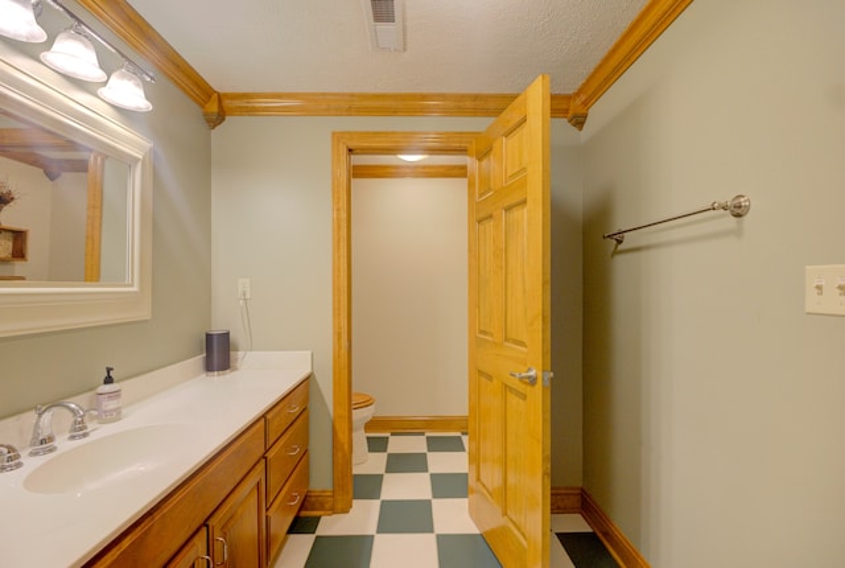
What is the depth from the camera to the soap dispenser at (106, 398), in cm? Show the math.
Edges: (107, 366), (107, 423)
Actual size parallel to the image plane ≈ 19.4 cm
Apparent size = 423 − 366 = 57 px
Focal length ≈ 370 px
Distance from the camera = focal length × actual size / apparent size = 370 × 19.4 / 57 = 125.9 cm
